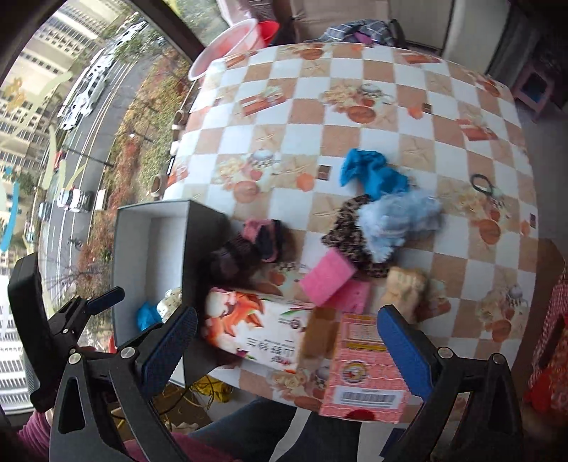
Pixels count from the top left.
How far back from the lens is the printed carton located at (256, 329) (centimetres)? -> 26.3 centimetres
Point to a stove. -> stove not visible
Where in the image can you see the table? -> (408, 116)
